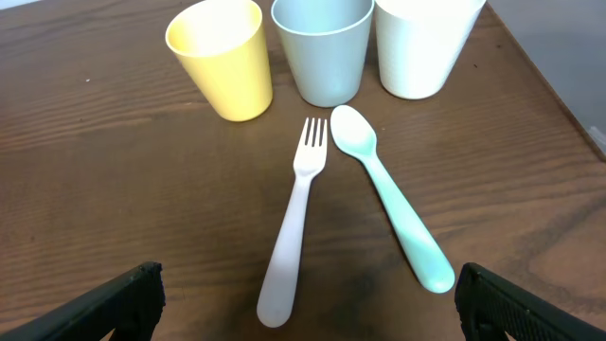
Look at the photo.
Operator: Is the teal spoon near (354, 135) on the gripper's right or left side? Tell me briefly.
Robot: Right, no doubt.
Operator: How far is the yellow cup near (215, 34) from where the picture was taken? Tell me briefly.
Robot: Somewhere near 26.6 cm.
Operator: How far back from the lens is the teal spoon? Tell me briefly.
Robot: The depth is 25.3 cm.
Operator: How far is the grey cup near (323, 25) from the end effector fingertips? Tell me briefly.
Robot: I'd put it at 24.3 cm.
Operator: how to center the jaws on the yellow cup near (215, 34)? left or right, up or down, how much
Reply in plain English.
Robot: 7.8 cm to the left and 6.2 cm up, then it's aligned.
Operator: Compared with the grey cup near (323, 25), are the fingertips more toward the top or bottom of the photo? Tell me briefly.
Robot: The fingertips are closer to the bottom edge than the grey cup near (323, 25).
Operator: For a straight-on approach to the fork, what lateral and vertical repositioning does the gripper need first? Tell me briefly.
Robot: Jog 1.8 cm to the left and 8.5 cm down.
